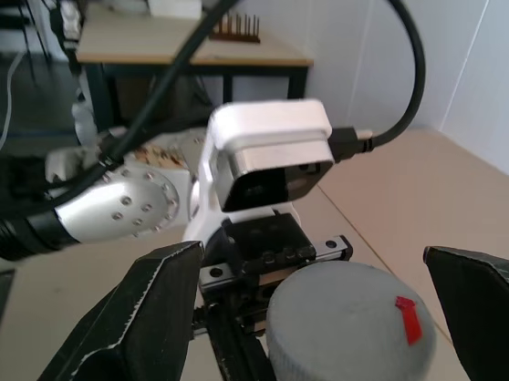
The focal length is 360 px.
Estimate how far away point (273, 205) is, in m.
0.177
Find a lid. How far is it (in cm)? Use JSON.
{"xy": [352, 343], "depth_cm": 9.4}
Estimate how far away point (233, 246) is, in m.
0.157
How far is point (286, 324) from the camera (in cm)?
10.0
